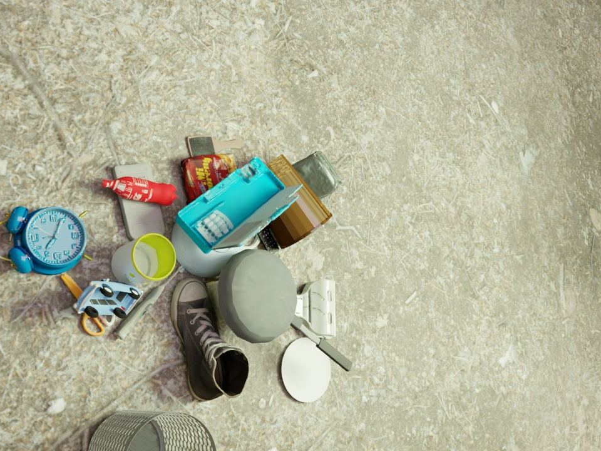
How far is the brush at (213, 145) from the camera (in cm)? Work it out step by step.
Edges: (186, 146), (242, 142)
Real span parallel to the image plane ≈ 12.0 cm
Span in pixels = √((242 - 186)² + (146 - 142)²) = 56 px
Focal length ≈ 570 px
Depth = focal length × real span / span in pixels = 570 × 12.0 / 56 = 122.1 cm
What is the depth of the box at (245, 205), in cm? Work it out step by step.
Edges: (206, 253), (298, 183)
Real span parallel to the image plane ≈ 21.8 cm
Span in pixels = √((298 - 206)² + (253 - 183)²) = 116 px
Depth = focal length × real span / span in pixels = 570 × 21.8 / 116 = 107.1 cm
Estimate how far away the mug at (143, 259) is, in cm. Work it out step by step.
Edges: (111, 260), (176, 260)
Real span parallel to the image plane ≈ 11.6 cm
Span in pixels = 176 - 111 = 65 px
Depth = focal length × real span / span in pixels = 570 × 11.6 / 65 = 101.7 cm
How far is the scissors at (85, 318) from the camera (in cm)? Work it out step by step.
Edges: (60, 277), (105, 330)
Real span parallel to the image plane ≈ 12.3 cm
Span in pixels = √((105 - 60)² + (330 - 277)²) = 70 px
Depth = focal length × real span / span in pixels = 570 × 12.3 / 70 = 100.2 cm
